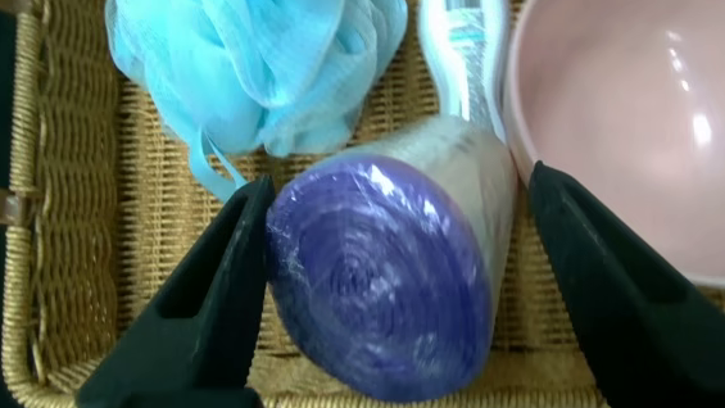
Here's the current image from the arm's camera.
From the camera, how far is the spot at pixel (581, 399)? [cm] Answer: 16.5
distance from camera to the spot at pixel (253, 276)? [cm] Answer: 9.3
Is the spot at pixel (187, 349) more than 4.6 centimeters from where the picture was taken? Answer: yes
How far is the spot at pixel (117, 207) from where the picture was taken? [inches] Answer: 10.2
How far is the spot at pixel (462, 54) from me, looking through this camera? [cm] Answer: 19.6
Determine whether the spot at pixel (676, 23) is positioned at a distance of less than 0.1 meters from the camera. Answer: no
